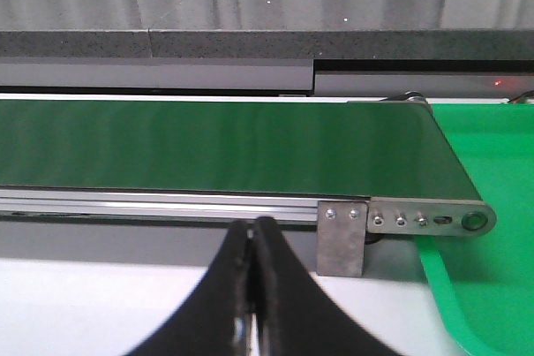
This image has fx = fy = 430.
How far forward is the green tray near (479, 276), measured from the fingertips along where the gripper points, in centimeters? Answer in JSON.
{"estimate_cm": 16.8}
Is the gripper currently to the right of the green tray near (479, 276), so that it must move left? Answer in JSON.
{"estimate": false}
